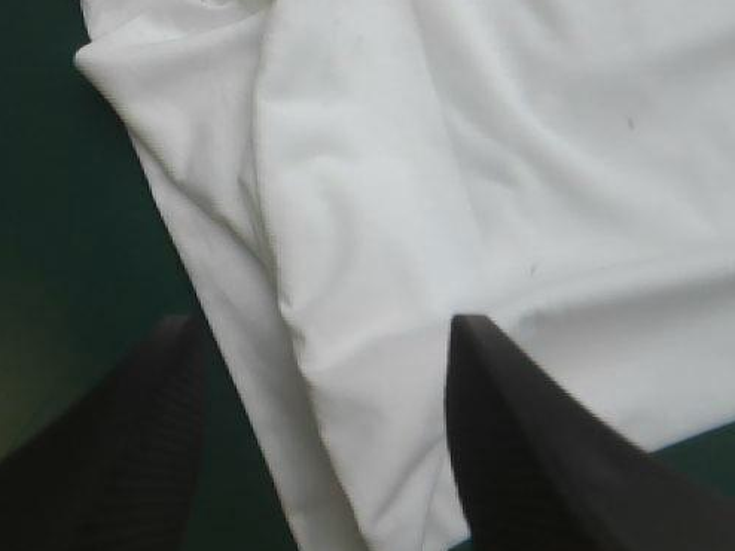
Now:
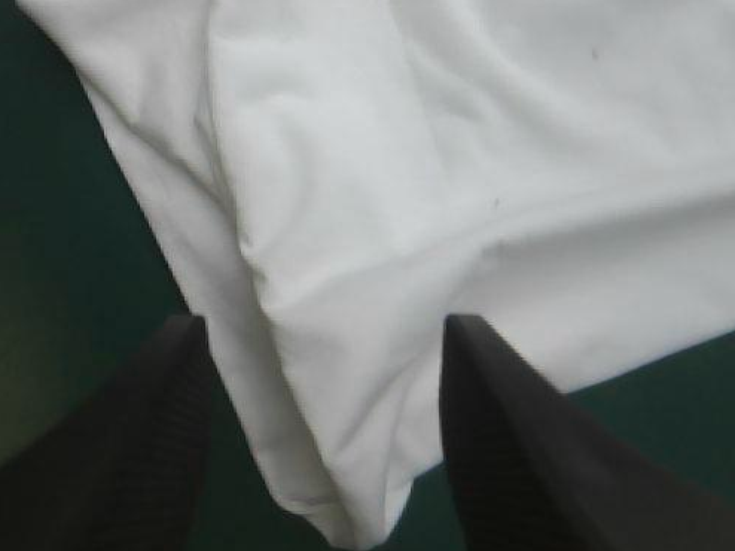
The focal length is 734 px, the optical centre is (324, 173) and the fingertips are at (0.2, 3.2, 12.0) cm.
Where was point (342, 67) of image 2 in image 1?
[383, 132]
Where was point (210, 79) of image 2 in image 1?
[255, 141]
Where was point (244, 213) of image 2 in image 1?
[284, 273]
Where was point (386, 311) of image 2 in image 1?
[423, 378]
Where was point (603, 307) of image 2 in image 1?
[642, 379]
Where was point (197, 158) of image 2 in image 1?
[239, 217]
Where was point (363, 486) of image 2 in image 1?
out of view
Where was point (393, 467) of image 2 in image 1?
[428, 537]
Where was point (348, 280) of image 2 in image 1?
[386, 344]
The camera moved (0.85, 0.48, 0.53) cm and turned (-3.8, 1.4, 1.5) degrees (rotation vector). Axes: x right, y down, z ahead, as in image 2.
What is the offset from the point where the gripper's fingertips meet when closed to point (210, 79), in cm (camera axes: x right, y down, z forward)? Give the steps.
Same point in image 1: (255, 141)
Lens distortion: small
Corrected for the turn = (255, 141) rotated by (3.8, -1.4, -1.5) degrees = (235, 94)
Parallax in x = 235 - 210 = 25 px
Pixels from centre = 235 - 324 = -89 px
Depth = (focal length × move right - pixels from centre × move ahead) / parallax = (734 × 0.85 - (-89) × 0.53) / 25 = (623.9 - (-47.17)) / 25 = 671.07 / 25 = 26.8 cm
Right of the camera = (x - centre x) × depth / focal length = (210 - 324) × 26.8 / 734 = -4.2 cm
Down from the camera = (y - centre y) × depth / focal length = (79 - 173) × 26.8 / 734 = -3.4 cm
From the fingertips = (right, down, depth) - fingertips = (-4.2, -3.4, 26.8) - (0.2, 3.2, 12.0) = (-4.4, -6.6, 14.8) cm
Between the fingers? no
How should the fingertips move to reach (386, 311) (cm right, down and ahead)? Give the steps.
Same point in image 1: (423, 378)
Lens distortion: small
Corrected for the turn = (423, 378) rotated by (3.8, -1.4, -1.5) degrees = (408, 324)
Parallax in x = 408 - 386 = 22 px
Pixels from centre = 408 - 324 = 84 px
Depth = (focal length × move right - pixels from centre × move ahead) / parallax = (734 × 0.85 - 84 × 0.53) / 22 = (623.9 - 44.52) / 22 = 579.38 / 22 = 26.3 cm
Right of the camera = (x - centre x) × depth / focal length = (386 - 324) × 26.3 / 734 = 2.2 cm
Down from the camera = (y - centre y) × depth / focal length = (311 - 173) × 26.3 / 734 = 4.9 cm
From the fingertips = (right, down, depth) - fingertips = (2.2, 4.9, 26.3) - (0.2, 3.2, 12.0) = (2.0, 1.7, 14.3) cm
Between the fingers? no
